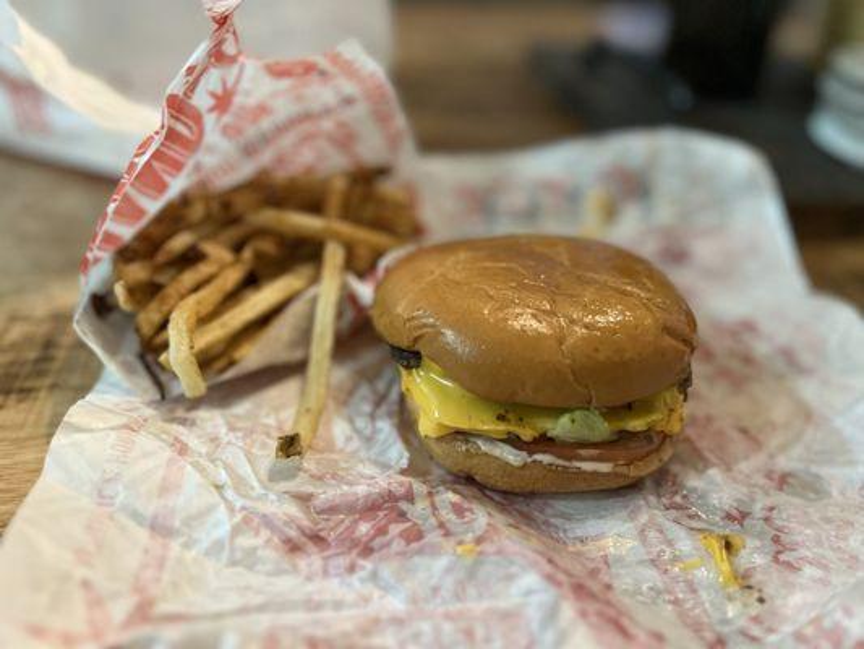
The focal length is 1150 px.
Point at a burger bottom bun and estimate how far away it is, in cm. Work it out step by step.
Pixel: (537, 474)
Edges: (427, 448), (654, 471)
Size in the image = √((654 − 427)² + (471 − 448)²) = 228 px
Real size ≈ 7.7 cm
Depth = focal length × real size ÷ size in the image = 1150 × 7.7 ÷ 228 = 38.8 cm
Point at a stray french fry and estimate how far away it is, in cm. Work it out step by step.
Pixel: (320, 333)
Edges: (303, 450), (342, 177)
Size in the image = √((342 − 303)² + (450 − 177)²) = 276 px
Real size ≈ 10.1 cm
Depth = focal length × real size ÷ size in the image = 1150 × 10.1 ÷ 276 = 42.1 cm
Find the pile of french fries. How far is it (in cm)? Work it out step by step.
Pixel: (253, 270)
Edges: (136, 328), (409, 198)
Size in the image = √((409 − 136)² + (328 − 198)²) = 302 px
Real size ≈ 11.5 cm
Depth = focal length × real size ÷ size in the image = 1150 × 11.5 ÷ 302 = 43.8 cm
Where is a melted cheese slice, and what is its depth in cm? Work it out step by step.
Pixel: (517, 417)
Edges: (407, 398), (683, 421)
Size in the image = √((683 − 407)² + (421 − 398)²) = 277 px
Real size ≈ 9.3 cm
Depth = focal length × real size ÷ size in the image = 1150 × 9.3 ÷ 277 = 38.6 cm
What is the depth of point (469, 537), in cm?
36.4
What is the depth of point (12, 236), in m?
0.530
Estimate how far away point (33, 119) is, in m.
0.584
